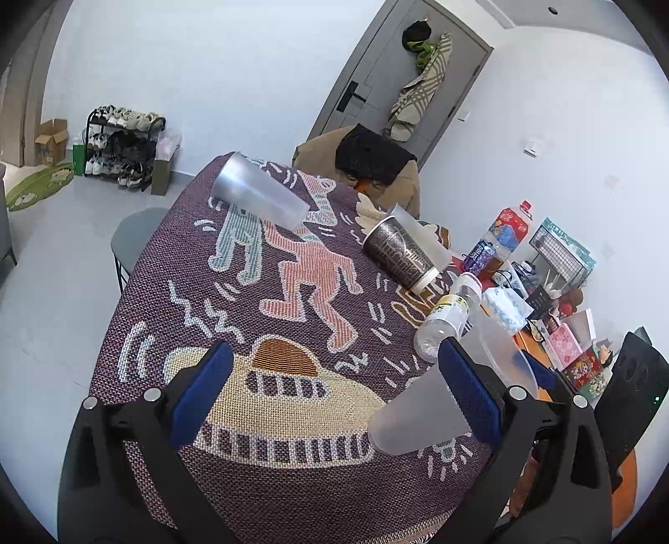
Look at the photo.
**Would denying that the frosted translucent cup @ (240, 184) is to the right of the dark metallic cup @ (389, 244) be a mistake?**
No.

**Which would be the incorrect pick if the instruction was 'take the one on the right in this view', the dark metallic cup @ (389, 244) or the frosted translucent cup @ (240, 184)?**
The frosted translucent cup.

